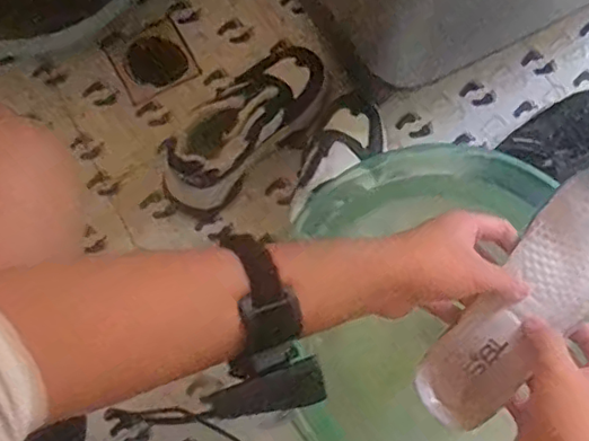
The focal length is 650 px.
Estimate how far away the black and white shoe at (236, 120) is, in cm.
82.8
